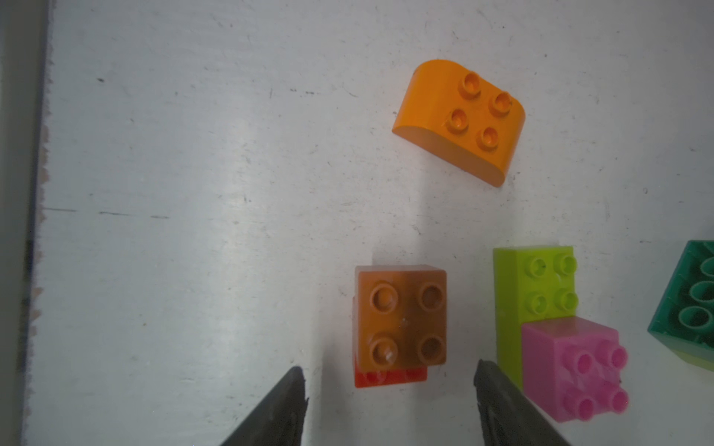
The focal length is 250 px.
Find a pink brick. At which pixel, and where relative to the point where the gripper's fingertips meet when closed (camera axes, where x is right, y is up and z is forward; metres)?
(579, 367), offset (0.080, -0.001, 0.008)

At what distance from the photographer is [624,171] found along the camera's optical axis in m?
0.152

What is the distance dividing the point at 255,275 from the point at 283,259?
0.014 m

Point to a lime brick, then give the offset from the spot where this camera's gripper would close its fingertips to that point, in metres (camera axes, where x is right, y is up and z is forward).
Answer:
(533,282), offset (0.072, 0.029, 0.025)

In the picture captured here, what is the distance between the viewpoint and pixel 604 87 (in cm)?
15.0

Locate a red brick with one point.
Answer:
[386,377]

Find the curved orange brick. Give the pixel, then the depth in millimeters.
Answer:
(460,119), 114 millimeters

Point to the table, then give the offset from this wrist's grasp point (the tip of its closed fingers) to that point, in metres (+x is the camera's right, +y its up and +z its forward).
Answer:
(173, 232), offset (-0.090, 0.051, 0.012)

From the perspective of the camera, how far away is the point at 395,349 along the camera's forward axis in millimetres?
90

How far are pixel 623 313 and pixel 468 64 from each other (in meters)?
0.165

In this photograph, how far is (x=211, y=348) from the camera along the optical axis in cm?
10.8

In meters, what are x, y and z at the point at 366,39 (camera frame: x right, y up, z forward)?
(-0.003, 0.089, 0.123)

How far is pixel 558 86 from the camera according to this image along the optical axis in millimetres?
144

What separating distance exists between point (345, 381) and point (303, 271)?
0.053m

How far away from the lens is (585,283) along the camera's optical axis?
0.479ft

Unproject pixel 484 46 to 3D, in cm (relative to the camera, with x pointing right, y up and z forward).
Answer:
(6.1, 9.4, 13.6)

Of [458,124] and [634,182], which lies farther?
[634,182]

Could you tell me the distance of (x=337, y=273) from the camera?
119mm

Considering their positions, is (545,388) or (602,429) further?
(602,429)

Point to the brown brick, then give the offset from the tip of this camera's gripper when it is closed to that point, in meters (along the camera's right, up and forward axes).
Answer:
(401, 314), offset (0.006, 0.022, -0.002)

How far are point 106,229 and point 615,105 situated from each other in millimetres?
271

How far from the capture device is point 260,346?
11.2 cm
